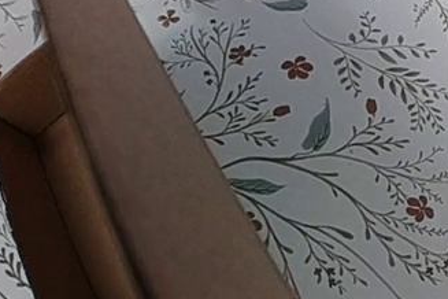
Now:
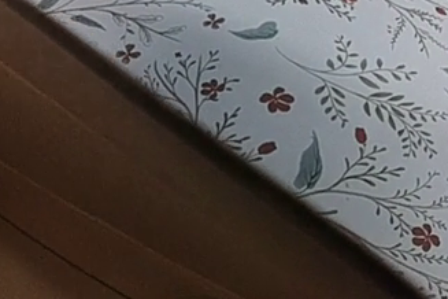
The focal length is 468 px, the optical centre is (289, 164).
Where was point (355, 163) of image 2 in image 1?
[362, 132]
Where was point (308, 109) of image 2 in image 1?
[325, 78]
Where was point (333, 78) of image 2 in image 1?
[353, 51]
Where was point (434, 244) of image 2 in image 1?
[428, 216]
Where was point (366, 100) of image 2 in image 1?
[382, 74]
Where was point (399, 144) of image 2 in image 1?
[407, 118]
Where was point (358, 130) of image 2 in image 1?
[369, 101]
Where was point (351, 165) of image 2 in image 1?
[358, 133]
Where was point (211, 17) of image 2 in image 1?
out of view
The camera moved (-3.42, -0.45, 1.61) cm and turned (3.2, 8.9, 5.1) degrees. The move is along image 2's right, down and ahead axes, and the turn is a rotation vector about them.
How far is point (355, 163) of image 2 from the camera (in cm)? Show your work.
Match in image 1: (362, 132)
Lens distortion: small
Without the rotation = (362, 132) rotated by (-3.2, -8.9, -5.1) degrees = (287, 155)
Shift in x = 287 − 355 = -68 px
Pixels from centre = 287 − 289 = -2 px
Depth = (focal length × move right − pixels from centre × move ahead) ÷ shift = (468 × (-3.42) − (-2) × 1.61) ÷ (-68) = (-1600.56 − (-3.22)) ÷ (-68) = -1597.34 ÷ (-68) = 23.5 cm
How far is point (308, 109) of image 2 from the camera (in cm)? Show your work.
Match in image 1: (325, 78)
Lens distortion: small
Without the rotation = (325, 78) rotated by (-3.2, -8.9, -5.1) degrees = (246, 105)
Shift in x = 246 − 308 = -62 px
Pixels from centre = 246 − 289 = -43 px
Depth = (focal length × move right − pixels from centre × move ahead) ÷ shift = (468 × (-3.42) − (-43) × 1.61) ÷ (-62) = (-1600.56 − (-69.23)) ÷ (-62) = -1531.33 ÷ (-62) = 24.7 cm
